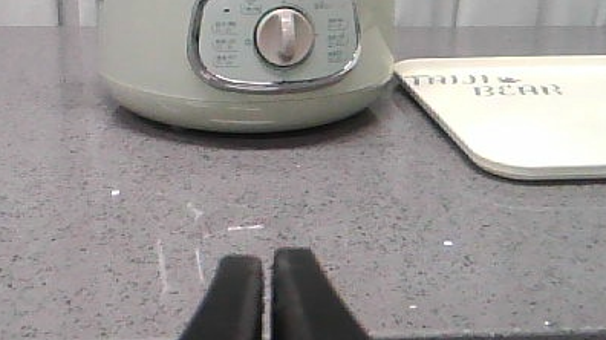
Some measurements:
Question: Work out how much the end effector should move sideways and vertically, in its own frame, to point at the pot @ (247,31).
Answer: It's 0.3 centimetres to the left and 6.5 centimetres down in the gripper's frame.

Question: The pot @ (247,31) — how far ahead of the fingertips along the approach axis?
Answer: 39.2 centimetres in the pointing direction.

